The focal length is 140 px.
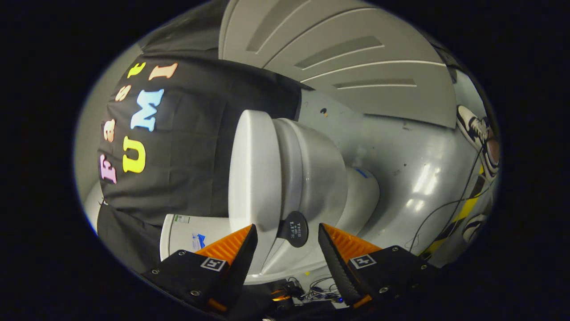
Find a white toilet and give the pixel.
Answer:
(311, 165)

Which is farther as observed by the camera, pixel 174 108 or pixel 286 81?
pixel 286 81

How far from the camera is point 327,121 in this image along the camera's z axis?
2.831 feet

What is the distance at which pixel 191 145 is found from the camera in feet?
3.049

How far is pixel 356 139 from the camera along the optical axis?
0.676 metres

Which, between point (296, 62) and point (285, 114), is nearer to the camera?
point (296, 62)

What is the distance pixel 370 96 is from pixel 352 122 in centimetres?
35.1

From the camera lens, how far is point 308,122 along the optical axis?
1.029m

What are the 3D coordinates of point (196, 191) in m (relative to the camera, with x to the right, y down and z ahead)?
(-0.795, 0.286, 1.024)

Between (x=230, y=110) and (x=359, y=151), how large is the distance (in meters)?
0.970

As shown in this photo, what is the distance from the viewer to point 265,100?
1.106 m

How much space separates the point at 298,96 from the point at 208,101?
82.8 centimetres

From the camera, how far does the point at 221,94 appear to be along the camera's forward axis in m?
0.919

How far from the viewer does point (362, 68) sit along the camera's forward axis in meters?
0.213

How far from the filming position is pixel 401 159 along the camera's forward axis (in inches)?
18.34

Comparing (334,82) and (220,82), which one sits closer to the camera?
(334,82)

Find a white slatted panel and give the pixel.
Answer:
(356, 58)

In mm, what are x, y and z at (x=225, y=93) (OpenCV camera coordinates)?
(-509, -630, 932)

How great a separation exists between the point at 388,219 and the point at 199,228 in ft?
2.597

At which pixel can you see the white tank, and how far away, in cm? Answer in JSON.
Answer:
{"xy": [191, 236], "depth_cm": 36.3}
